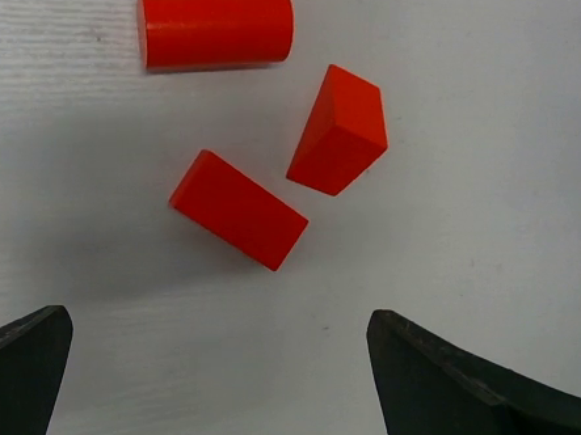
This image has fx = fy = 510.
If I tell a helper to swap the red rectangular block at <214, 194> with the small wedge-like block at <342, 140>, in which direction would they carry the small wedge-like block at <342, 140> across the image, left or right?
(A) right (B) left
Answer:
B
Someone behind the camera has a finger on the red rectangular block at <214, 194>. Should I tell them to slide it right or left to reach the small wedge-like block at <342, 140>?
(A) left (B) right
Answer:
B
